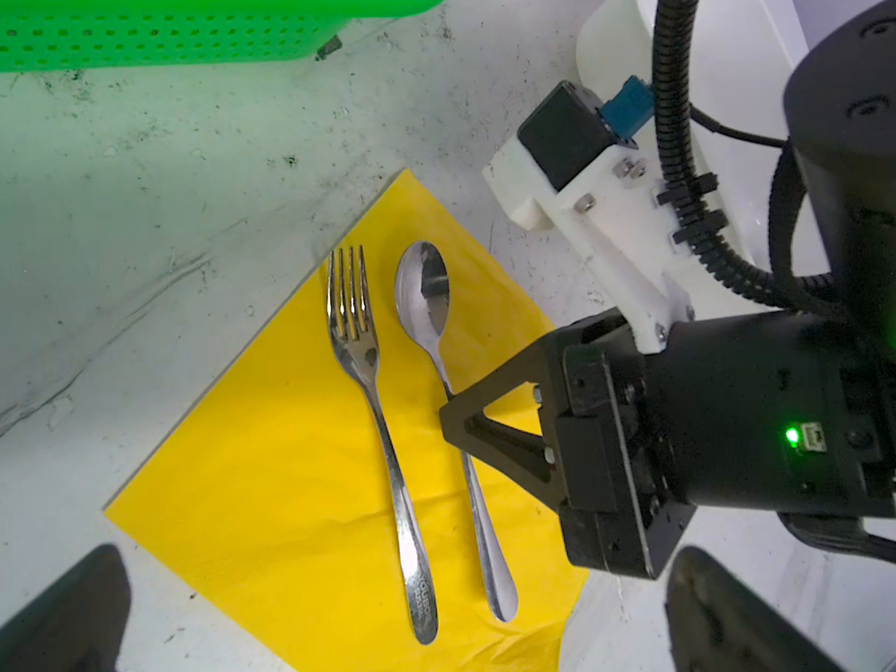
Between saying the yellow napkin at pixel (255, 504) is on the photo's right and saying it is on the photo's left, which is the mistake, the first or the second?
the first
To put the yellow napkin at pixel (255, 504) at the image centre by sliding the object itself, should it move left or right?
right
